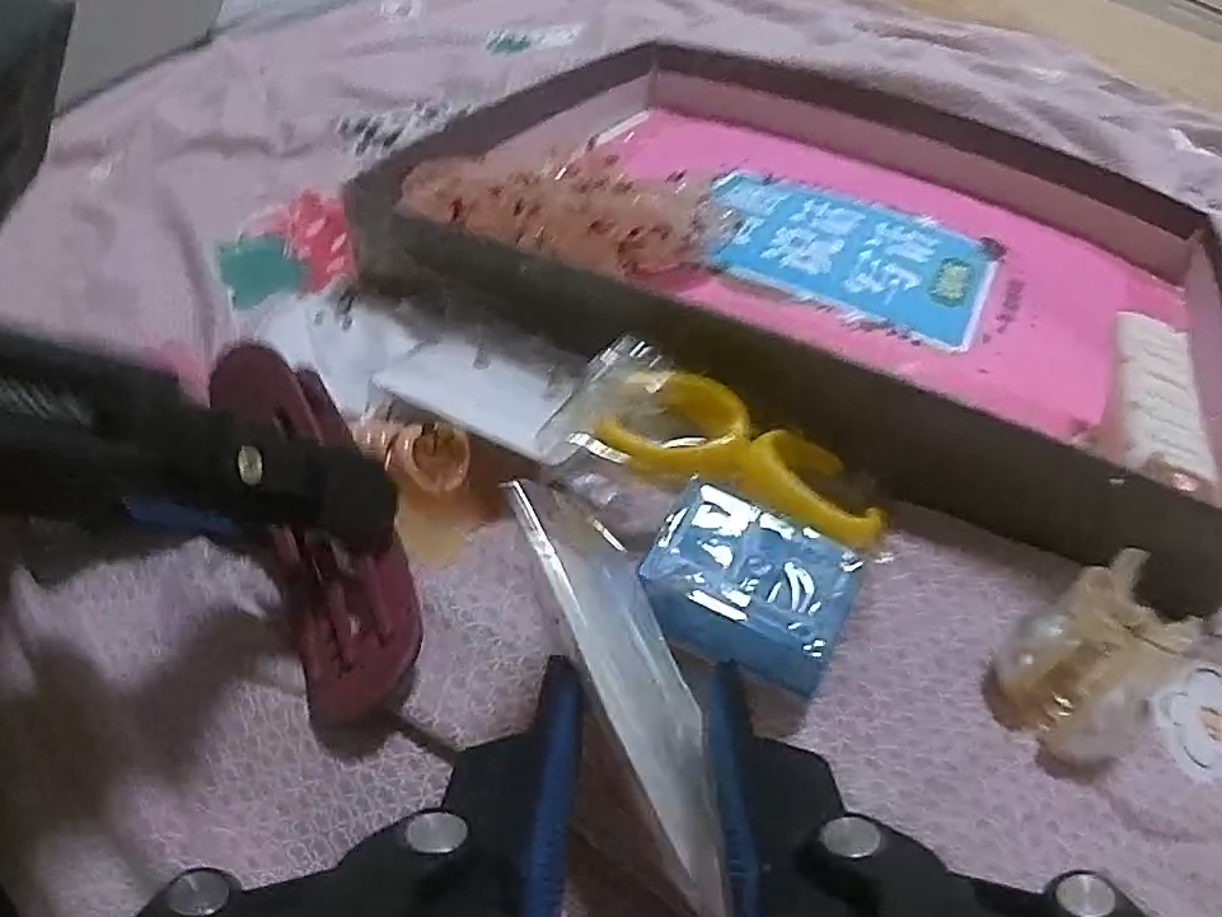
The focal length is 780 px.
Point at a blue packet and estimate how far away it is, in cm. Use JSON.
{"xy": [750, 589], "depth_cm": 14.8}
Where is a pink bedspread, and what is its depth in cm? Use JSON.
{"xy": [101, 738], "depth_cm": 13.6}
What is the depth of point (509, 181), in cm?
24.2
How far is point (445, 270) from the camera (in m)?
0.230
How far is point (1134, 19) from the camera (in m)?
1.038
